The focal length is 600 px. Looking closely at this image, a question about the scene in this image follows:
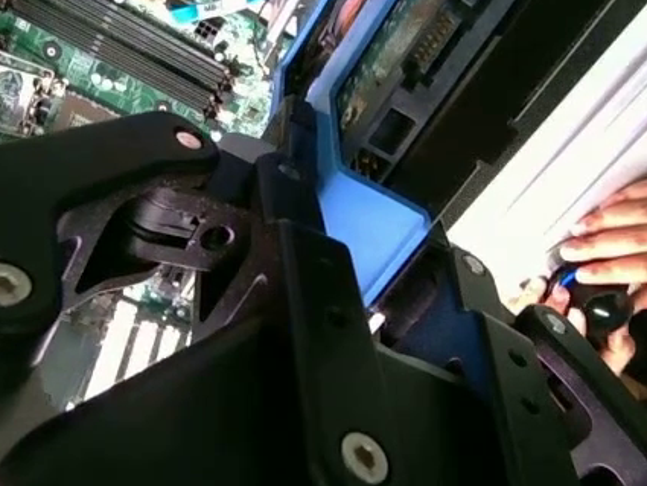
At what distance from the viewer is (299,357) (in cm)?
7.5

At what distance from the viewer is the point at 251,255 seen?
3.99 inches

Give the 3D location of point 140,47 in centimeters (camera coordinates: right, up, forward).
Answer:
(-11.1, 11.9, 35.7)

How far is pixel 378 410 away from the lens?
0.242 ft

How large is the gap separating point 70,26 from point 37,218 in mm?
319

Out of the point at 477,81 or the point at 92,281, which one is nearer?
the point at 92,281

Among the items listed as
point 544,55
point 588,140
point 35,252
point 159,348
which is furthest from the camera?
point 159,348

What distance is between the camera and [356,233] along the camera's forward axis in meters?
0.131

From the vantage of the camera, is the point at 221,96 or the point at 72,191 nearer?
the point at 72,191

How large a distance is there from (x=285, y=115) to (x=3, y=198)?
85 millimetres

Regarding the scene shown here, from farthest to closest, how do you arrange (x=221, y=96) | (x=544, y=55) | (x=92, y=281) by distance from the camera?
(x=221, y=96)
(x=544, y=55)
(x=92, y=281)

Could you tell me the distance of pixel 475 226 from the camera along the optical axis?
470mm

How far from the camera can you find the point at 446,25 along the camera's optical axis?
0.122 m

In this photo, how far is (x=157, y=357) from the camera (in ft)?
1.485

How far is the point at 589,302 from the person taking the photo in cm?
45.5

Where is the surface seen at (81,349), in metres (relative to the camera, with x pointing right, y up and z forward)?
(-0.168, -0.074, 0.418)

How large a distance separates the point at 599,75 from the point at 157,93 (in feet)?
0.963

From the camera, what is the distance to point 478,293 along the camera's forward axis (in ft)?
0.394

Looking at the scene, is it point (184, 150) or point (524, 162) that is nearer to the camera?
point (184, 150)

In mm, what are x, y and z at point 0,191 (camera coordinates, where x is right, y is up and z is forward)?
(-42, 7, 77)

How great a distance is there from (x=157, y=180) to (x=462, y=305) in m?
0.059

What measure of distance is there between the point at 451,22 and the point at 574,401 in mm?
77

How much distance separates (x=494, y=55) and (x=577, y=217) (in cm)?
38.4
